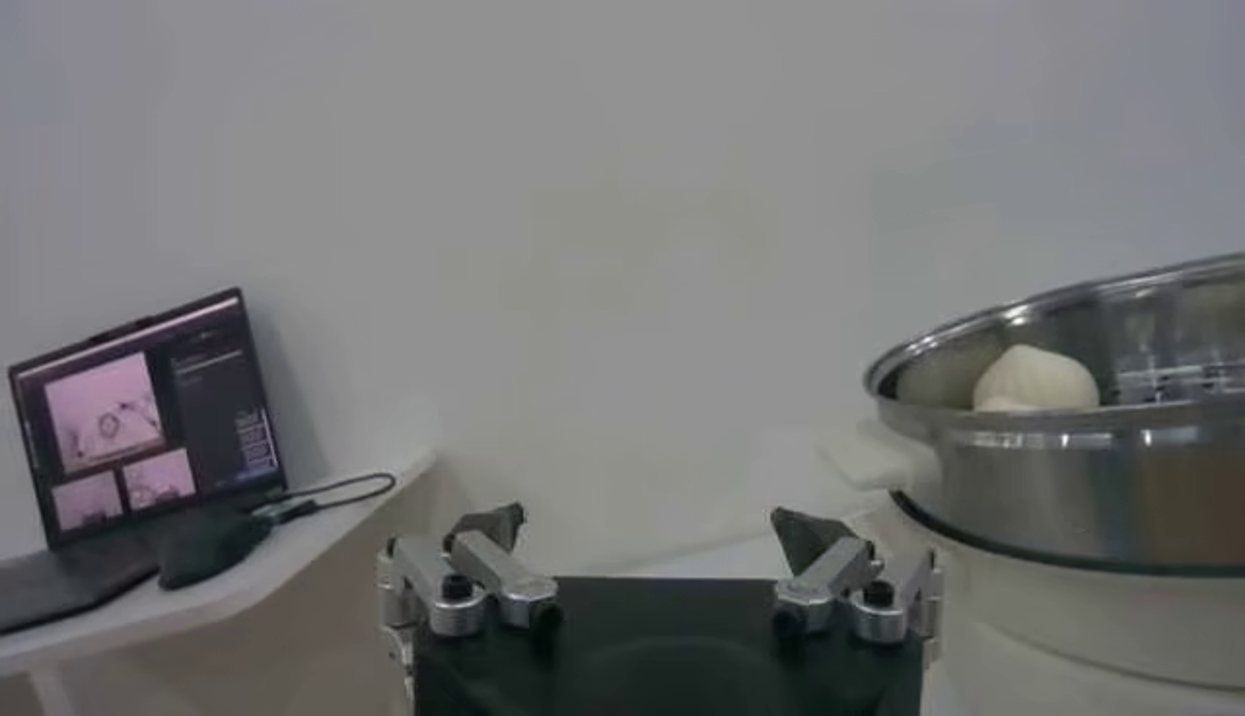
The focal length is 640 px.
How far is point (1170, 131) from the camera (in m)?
0.614
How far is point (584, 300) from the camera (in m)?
0.750
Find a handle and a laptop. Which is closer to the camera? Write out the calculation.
Handle: at (876, 458), depth: about 34.7 cm
Laptop: at (144, 421), depth: about 81.6 cm
Comparison: 34.7 < 81.6
Answer: handle
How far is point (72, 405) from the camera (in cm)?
83.9
